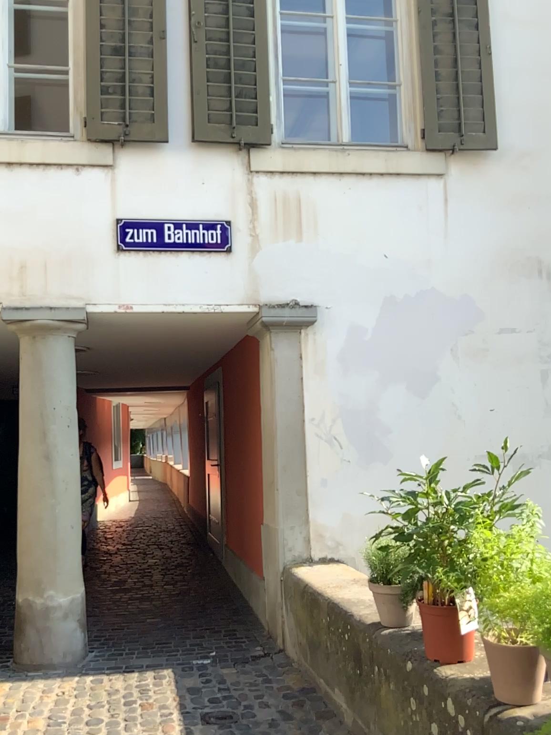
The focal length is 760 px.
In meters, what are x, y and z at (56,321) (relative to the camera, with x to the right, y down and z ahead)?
(-1.38, -0.29, 4.80)

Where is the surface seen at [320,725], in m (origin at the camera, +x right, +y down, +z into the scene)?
(0.22, 1.71, 3.58)

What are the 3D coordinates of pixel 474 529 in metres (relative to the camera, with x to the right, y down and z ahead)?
(0.68, 0.55, 2.60)

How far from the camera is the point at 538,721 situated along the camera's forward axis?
2.12 metres

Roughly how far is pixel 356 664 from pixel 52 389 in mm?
2539

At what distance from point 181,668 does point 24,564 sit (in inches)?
46.6

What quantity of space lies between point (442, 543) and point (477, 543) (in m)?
0.27

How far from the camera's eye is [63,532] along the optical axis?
4740 mm

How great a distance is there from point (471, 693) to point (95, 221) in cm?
366

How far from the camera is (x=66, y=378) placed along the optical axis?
488cm

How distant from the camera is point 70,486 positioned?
481 centimetres

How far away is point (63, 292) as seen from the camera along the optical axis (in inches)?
190

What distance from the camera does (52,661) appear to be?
4.58 metres

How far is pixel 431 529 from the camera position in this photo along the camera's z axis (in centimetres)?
282

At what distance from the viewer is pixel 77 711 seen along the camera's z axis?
386 centimetres

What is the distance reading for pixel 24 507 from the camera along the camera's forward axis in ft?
15.7
